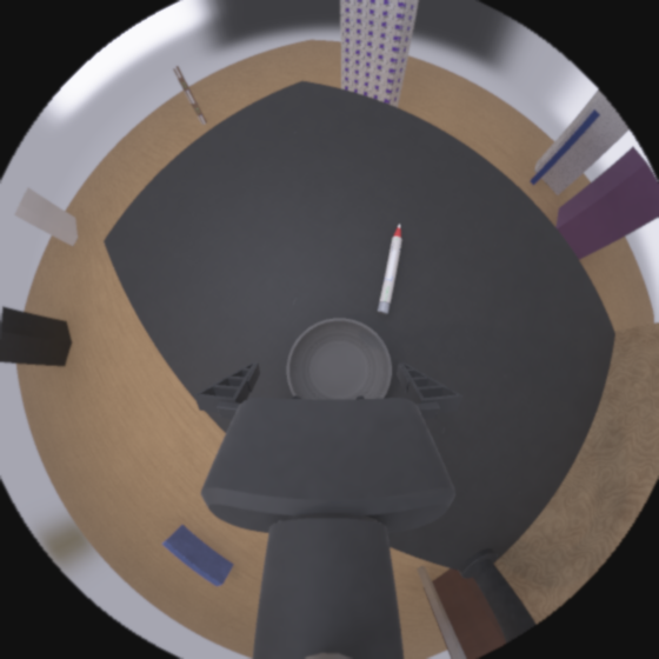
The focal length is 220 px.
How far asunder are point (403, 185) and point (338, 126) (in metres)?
0.224

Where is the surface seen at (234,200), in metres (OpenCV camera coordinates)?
(-0.168, -0.228, 0.327)

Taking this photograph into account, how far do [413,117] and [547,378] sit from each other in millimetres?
662

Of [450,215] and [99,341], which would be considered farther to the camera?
[99,341]

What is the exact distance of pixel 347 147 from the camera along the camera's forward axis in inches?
13.29

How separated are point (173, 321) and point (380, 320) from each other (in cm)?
32.0

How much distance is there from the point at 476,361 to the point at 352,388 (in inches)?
7.44

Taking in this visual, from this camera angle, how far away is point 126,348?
957 mm

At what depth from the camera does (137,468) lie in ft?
2.810

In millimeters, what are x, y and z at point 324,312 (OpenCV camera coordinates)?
(-7, -23, 296)

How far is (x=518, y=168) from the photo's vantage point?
3.487 ft

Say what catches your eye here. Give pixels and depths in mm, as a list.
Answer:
- bowl (339, 361): 283 mm
- marker (390, 273): 286 mm

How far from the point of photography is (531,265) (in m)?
0.297

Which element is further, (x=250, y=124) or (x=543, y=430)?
(x=250, y=124)

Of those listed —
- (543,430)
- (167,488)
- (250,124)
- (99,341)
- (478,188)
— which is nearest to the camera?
(543,430)

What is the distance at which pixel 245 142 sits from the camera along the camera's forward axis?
352 mm

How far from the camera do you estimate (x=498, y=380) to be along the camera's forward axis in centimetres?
27.4

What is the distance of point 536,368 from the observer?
0.894 feet
